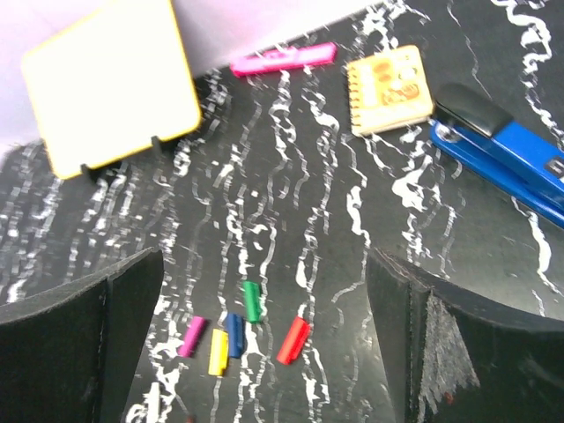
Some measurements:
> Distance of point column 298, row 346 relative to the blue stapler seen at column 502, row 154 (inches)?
9
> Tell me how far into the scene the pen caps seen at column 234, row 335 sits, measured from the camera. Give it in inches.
13
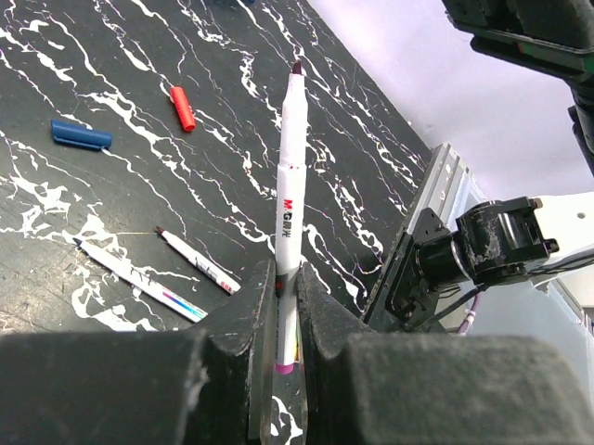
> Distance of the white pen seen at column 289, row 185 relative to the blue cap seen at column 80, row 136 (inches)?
9
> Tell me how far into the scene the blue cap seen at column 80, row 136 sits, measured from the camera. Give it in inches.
11
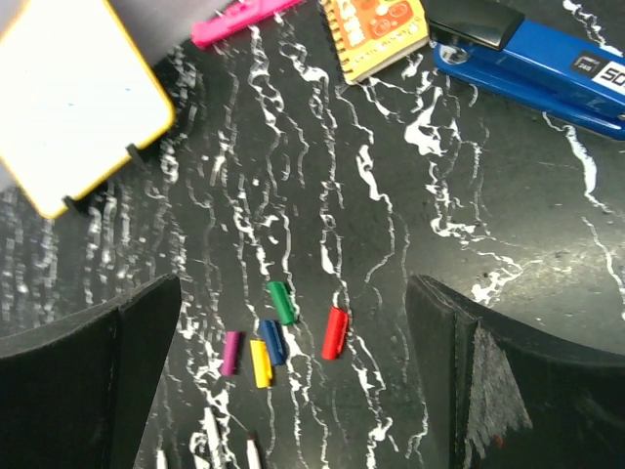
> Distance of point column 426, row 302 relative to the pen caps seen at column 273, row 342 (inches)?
9
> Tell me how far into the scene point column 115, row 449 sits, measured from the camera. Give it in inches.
4
